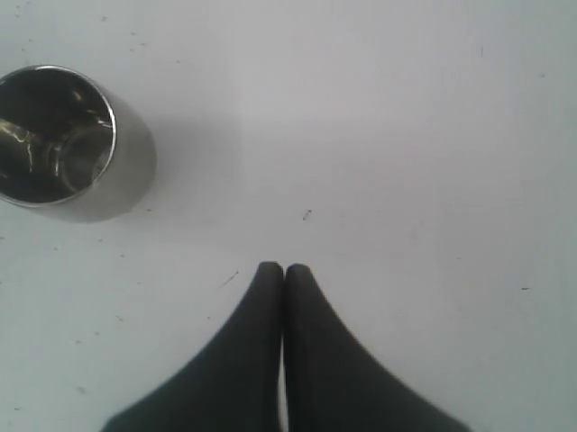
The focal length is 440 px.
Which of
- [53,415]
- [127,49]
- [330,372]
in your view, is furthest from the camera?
[127,49]

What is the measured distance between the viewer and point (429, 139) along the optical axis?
1.008 ft

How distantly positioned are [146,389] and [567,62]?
1.179 feet

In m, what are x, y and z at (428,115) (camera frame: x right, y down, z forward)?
(0.098, -0.056, 0.310)

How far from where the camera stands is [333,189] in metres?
0.300

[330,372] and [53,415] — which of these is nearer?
[330,372]

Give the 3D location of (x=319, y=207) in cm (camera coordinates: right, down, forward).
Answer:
(2.2, 0.8, 29.8)

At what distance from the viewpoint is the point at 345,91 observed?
0.313m

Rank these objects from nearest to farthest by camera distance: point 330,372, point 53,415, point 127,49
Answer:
1. point 330,372
2. point 53,415
3. point 127,49

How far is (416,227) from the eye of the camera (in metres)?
0.296

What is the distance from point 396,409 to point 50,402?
0.928ft

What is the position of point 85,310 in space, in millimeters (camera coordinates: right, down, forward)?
(-128, 73, 285)

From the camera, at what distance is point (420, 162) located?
304 millimetres

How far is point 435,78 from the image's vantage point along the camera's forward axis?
12.41 inches

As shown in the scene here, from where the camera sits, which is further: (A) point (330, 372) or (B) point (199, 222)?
(B) point (199, 222)

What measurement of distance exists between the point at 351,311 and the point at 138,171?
0.518 ft

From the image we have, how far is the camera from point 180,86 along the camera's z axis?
31.2 centimetres

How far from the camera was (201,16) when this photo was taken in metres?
0.322

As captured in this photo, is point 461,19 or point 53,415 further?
point 461,19

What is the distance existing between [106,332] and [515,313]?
260mm

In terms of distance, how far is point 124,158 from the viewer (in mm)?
234

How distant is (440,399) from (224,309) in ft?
0.478

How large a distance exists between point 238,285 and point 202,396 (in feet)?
0.740
